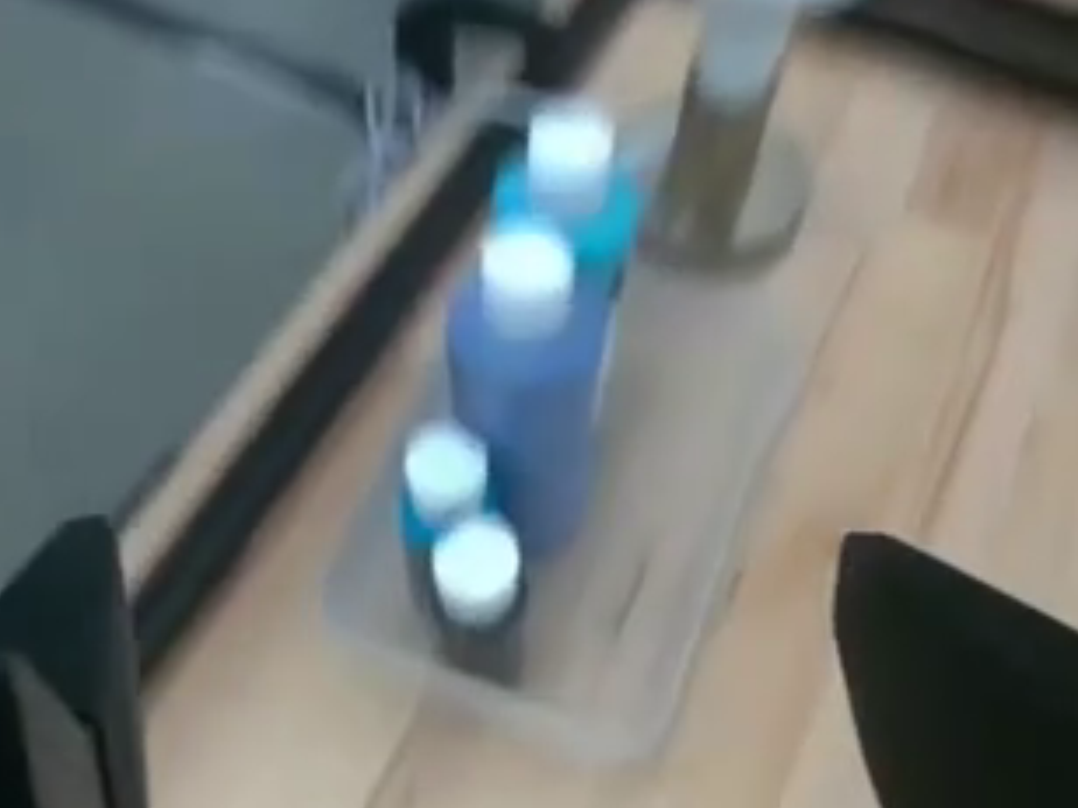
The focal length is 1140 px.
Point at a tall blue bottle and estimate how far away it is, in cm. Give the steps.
Pixel: (526, 316)
Edges: (452, 382), (595, 396)
Apparent span = √((595 − 452)² + (396 − 382)²) = 144 px
Actual span ≈ 4.6 cm
Depth = focal length × actual span / apparent span = 1140 × 4.6 / 144 = 36.4 cm
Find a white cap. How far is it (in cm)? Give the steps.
Pixel: (474, 561)
Edges: (476, 519), (476, 624)
Apparent span = 624 − 519 = 105 px
Actual span ≈ 3.4 cm
Depth = focal length × actual span / apparent span = 1140 × 3.4 / 105 = 36.9 cm
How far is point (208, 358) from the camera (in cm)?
149.7
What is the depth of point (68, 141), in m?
1.691
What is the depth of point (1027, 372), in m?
0.510
